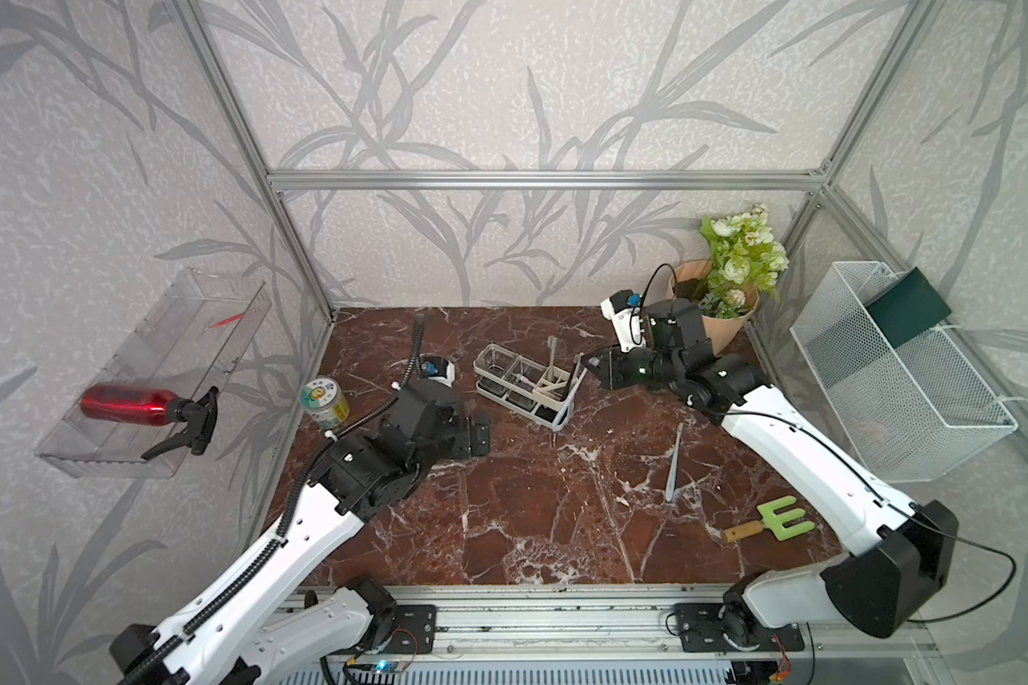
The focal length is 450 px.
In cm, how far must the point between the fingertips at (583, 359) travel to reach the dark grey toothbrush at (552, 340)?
16.2
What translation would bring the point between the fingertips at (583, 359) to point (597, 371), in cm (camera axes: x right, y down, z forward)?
1.7, 1.9, -3.9
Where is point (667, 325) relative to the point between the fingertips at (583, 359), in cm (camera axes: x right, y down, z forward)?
8.1, -4.8, -18.8
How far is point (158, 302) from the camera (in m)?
0.696
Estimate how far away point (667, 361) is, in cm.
61.9
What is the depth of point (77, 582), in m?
0.578
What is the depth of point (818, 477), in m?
0.453
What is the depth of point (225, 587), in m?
0.407
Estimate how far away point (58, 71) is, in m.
0.551
